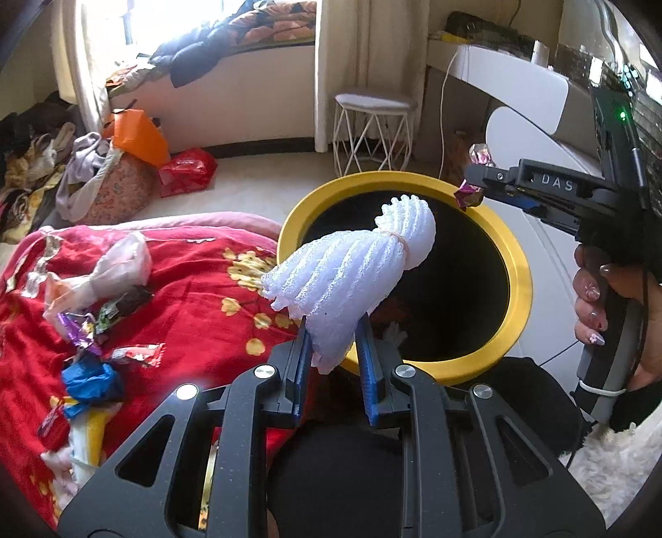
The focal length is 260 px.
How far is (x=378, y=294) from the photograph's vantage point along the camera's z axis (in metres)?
0.116

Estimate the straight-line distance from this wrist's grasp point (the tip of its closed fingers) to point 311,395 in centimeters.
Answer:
12.0

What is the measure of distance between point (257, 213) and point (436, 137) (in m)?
1.026

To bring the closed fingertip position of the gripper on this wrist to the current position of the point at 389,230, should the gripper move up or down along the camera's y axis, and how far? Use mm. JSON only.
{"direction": "up", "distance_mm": 54}

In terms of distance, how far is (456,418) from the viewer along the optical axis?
0.204 feet

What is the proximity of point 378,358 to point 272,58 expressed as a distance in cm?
138.3

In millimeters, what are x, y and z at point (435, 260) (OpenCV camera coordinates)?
(157, -5, 358)

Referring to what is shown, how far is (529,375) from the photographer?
0.203 meters

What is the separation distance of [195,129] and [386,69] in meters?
1.114

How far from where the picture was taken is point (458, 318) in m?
0.329

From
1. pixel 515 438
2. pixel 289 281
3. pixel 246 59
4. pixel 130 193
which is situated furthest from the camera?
pixel 130 193

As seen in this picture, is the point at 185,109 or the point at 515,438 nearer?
the point at 515,438

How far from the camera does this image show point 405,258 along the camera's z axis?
138 mm

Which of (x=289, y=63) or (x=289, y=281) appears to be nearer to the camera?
(x=289, y=281)

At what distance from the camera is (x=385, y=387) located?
0.073 metres

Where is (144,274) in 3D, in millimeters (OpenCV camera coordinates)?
(-190, 11, 209)

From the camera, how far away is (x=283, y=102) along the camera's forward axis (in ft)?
3.756

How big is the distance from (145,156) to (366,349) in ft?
4.935

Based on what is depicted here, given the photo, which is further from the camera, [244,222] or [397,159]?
[397,159]

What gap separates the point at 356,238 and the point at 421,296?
0.985 feet

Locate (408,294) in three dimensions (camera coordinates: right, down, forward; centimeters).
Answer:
(12.6, 5.0, 39.9)

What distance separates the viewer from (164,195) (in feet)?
3.850

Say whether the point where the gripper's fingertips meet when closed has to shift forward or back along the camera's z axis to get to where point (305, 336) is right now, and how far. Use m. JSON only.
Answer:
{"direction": "back", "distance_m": 0.030}

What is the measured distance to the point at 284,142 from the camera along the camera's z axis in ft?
4.418

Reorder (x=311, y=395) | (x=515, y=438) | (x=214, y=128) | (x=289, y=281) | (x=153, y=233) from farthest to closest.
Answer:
1. (x=214, y=128)
2. (x=153, y=233)
3. (x=311, y=395)
4. (x=289, y=281)
5. (x=515, y=438)

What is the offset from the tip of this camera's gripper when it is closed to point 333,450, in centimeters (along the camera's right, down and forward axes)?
(0.2, 11.0, 2.9)

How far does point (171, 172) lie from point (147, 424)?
1456 millimetres
